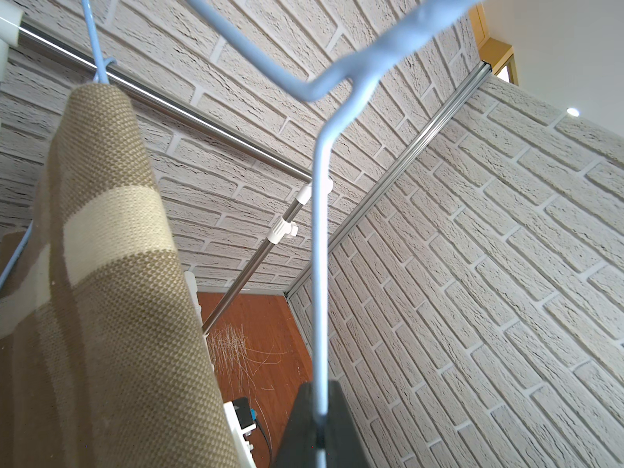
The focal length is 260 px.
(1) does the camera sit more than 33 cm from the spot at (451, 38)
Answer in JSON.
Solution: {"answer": true}
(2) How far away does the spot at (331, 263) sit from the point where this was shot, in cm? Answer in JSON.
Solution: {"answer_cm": 96.6}
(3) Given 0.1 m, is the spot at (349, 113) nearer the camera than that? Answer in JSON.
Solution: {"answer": true}
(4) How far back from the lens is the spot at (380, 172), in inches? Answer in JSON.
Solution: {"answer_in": 33.0}
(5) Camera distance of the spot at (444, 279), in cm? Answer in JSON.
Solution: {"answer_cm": 69.1}
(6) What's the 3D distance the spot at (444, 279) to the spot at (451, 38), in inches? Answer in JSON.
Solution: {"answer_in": 22.0}
